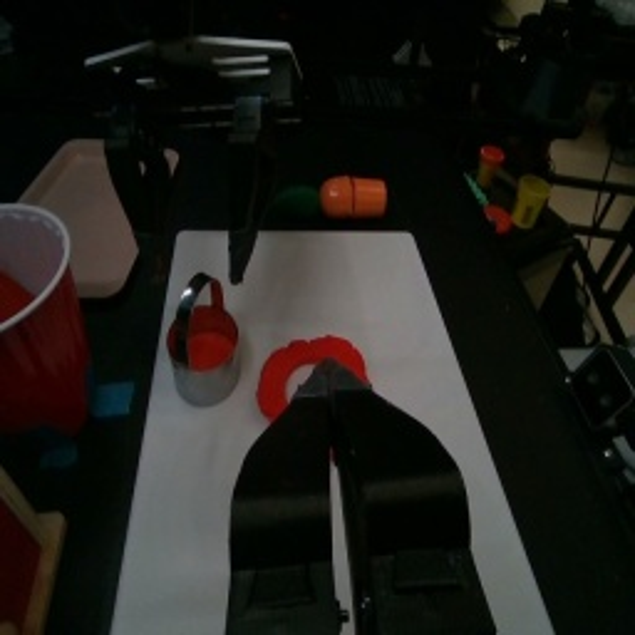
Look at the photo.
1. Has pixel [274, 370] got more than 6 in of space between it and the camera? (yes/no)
yes
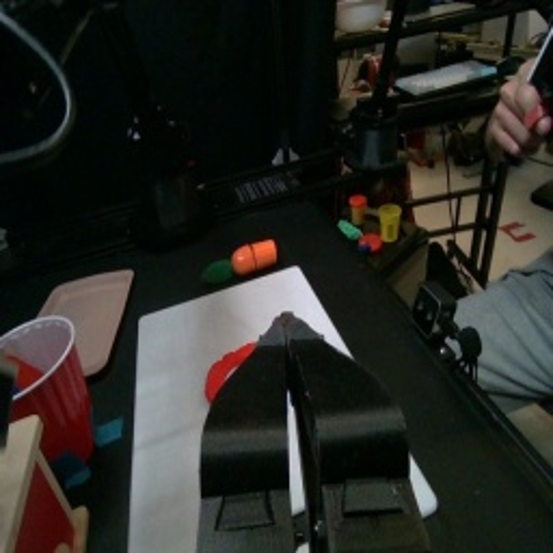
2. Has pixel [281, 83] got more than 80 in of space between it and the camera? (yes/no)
no
